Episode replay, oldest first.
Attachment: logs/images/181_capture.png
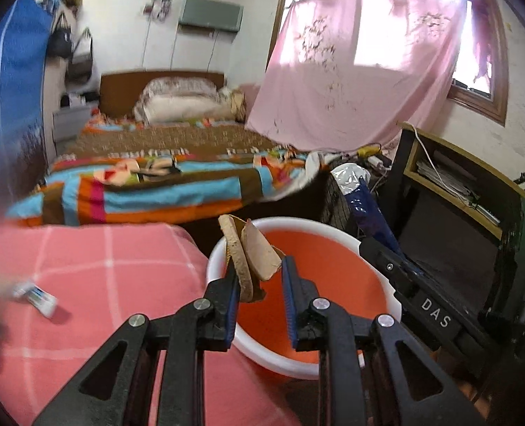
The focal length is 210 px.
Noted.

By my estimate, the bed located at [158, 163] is 73.4 centimeters from the camera.
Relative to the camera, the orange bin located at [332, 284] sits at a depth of 37.1 centimeters.
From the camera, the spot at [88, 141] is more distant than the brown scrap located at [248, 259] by 83.9 centimeters.
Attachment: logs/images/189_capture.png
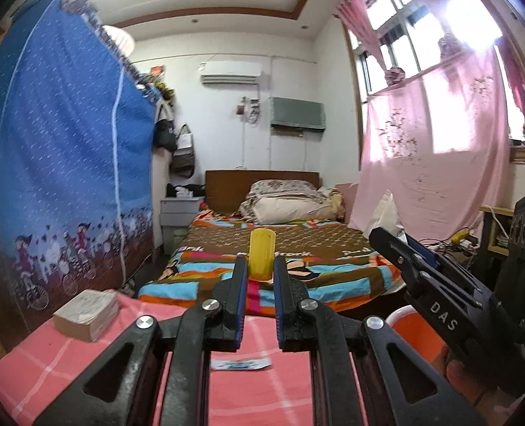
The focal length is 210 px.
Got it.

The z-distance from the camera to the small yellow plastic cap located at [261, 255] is 11.8 centimeters.
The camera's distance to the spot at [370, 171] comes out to 166.0 centimeters.
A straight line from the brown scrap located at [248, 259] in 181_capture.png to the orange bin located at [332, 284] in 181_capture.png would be 31.9 centimeters long.
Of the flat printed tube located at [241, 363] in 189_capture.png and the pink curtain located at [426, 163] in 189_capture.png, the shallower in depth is the flat printed tube.
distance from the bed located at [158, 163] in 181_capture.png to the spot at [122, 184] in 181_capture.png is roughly 27.6 centimeters
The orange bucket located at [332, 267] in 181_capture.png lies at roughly 37.6 centimeters from the camera.
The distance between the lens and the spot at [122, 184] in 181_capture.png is 48.2 centimeters.
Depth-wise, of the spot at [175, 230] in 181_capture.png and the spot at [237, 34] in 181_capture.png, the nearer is the spot at [175, 230] in 181_capture.png.
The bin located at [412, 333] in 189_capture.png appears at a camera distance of 36.6 centimeters.
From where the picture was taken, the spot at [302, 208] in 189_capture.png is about 211.2 centimeters away.
